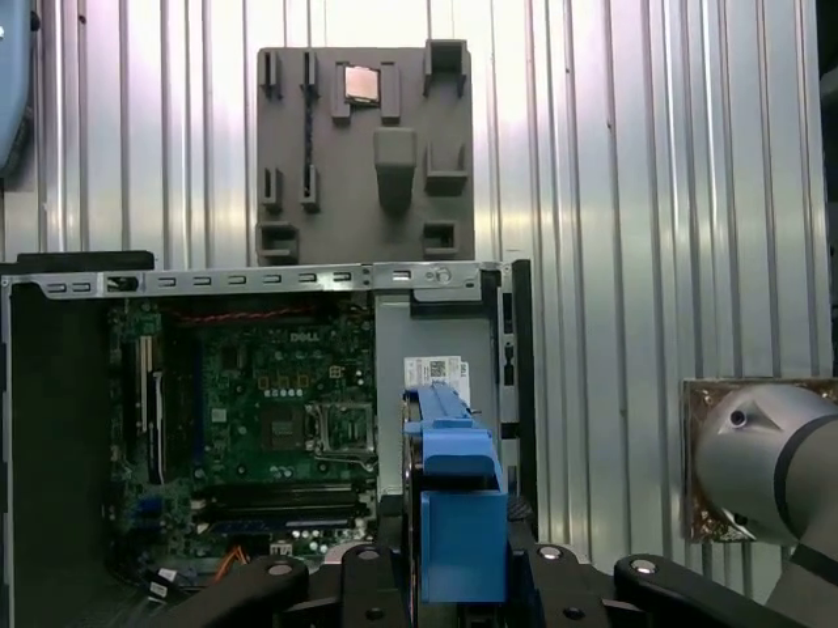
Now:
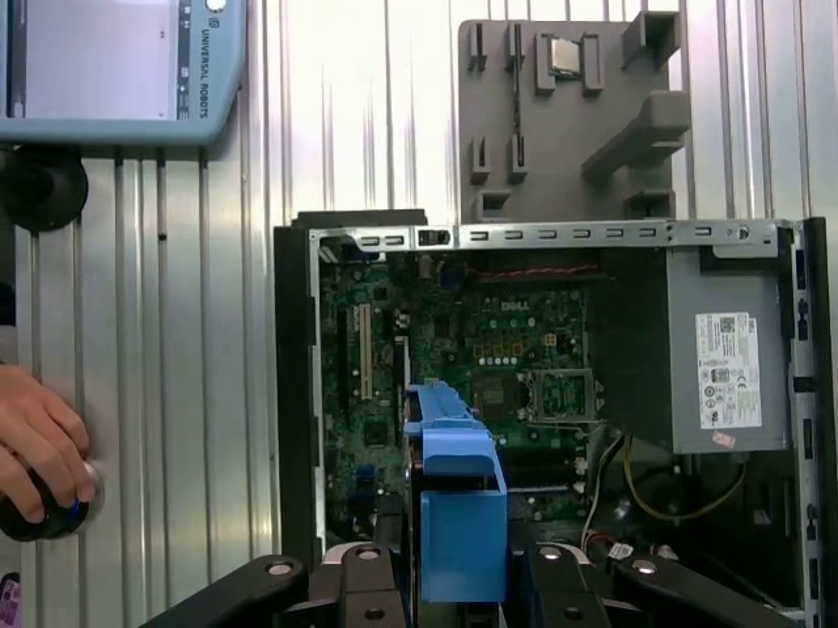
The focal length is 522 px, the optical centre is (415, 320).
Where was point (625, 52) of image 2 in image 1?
[424, 79]
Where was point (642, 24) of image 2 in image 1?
[428, 53]
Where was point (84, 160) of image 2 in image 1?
out of view
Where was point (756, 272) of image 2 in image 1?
[471, 315]
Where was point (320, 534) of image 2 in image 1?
[4, 582]
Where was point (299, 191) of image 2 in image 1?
[96, 221]
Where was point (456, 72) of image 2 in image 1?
[255, 97]
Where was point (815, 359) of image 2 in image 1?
[519, 404]
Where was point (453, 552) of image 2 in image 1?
moved
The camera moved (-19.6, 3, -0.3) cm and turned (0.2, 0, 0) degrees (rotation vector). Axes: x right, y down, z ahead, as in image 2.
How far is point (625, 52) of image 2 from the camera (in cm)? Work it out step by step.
In image 1: (424, 79)
Lens distortion: small
Corrected for the turn = (424, 79) rotated by (-0.2, 0, 0) degrees = (424, 81)
Parallax in x = 424 - 625 = -201 px
Pixels from centre = 424 - 415 = 9 px
Depth = (focal length · move right - pixels from centre · move ahead) / parallax = (522 · (-19.6) - 9 · (-0.3)) / (-201) = (-10231.2 - (-2.7)) / (-201) = -10228.5 / (-201) = 50.9 cm
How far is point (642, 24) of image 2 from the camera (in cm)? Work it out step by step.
In image 1: (428, 53)
Lens distortion: small
Corrected for the turn = (428, 53) rotated by (-0.2, 0, 0) degrees = (428, 55)
Parallax in x = 428 - 642 = -214 px
Pixels from centre = 428 - 415 = 13 px
Depth = (focal length · move right - pixels from centre · move ahead) / parallax = (522 · (-19.6) - 13 · (-0.3)) / (-214) = (-10231.2 - (-3.9)) / (-214) = -10227.3 / (-214) = 47.8 cm
